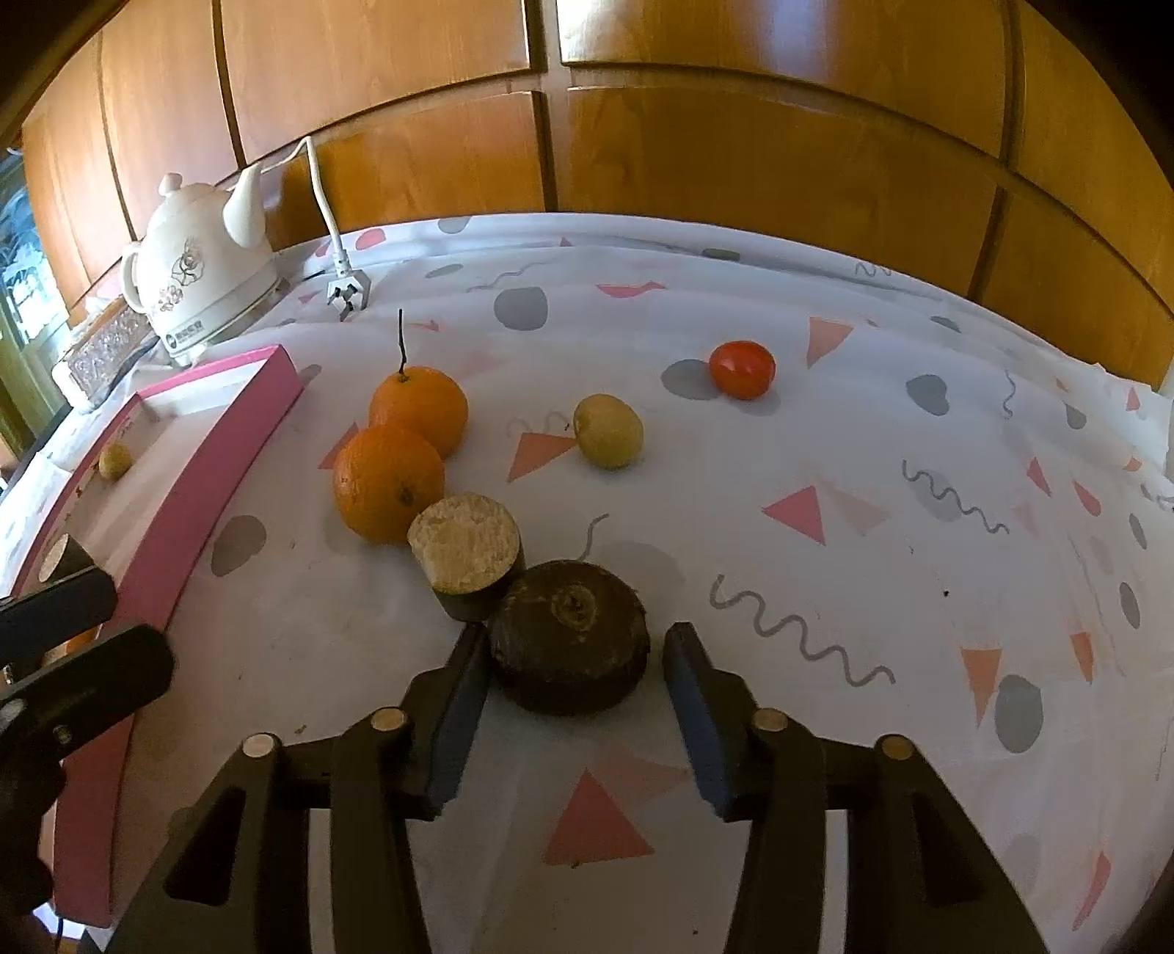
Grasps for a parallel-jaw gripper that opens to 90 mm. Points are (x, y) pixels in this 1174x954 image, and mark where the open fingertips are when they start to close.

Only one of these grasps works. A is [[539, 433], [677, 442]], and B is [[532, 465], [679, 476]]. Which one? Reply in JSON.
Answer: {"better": "A", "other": "slips"}

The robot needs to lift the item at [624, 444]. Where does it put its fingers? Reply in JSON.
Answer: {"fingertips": [[517, 436], [699, 448]]}

